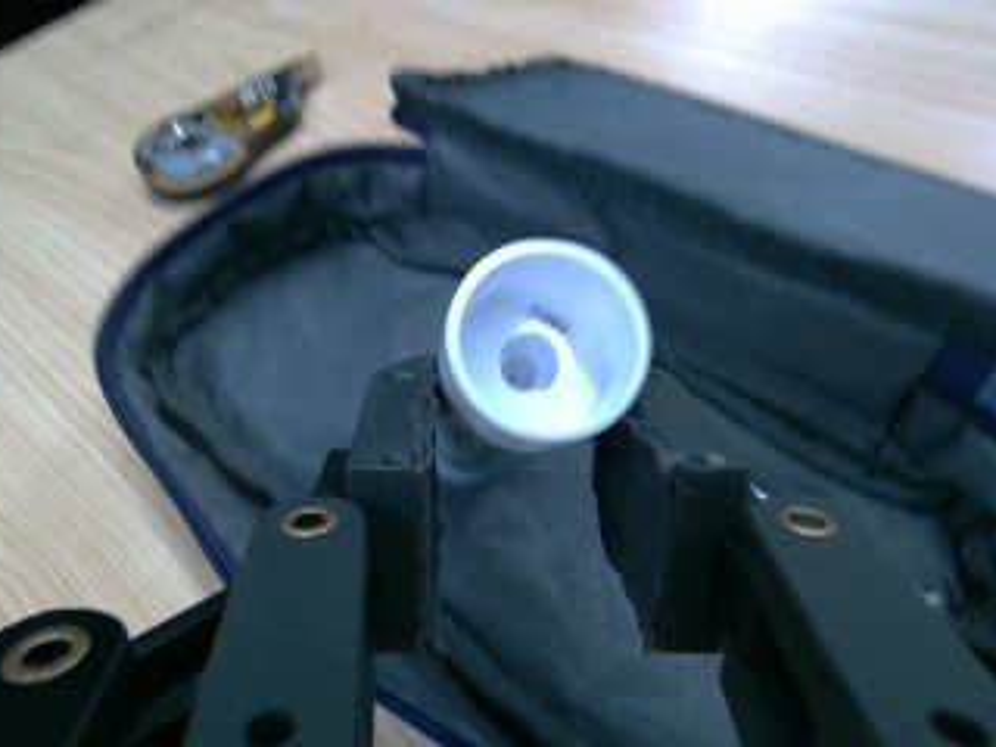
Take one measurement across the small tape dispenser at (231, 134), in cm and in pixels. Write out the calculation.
Real size ≈ 7.8 cm
Edge pixels: (141, 176), (305, 100)
Size in pixels = √((305 - 141)² + (176 - 100)²) = 181 px
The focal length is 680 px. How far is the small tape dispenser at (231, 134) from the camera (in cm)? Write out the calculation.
Distance = focal length · real size / size in pixels = 680 · 7.8 / 181 = 29.3 cm
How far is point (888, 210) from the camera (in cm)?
16.8
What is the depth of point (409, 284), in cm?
21.5
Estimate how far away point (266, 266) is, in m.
0.221
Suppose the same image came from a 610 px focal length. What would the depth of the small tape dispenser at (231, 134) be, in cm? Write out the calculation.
Distance = focal length · real size / size in pixels = 610 · 7.8 / 181 = 26.3 cm
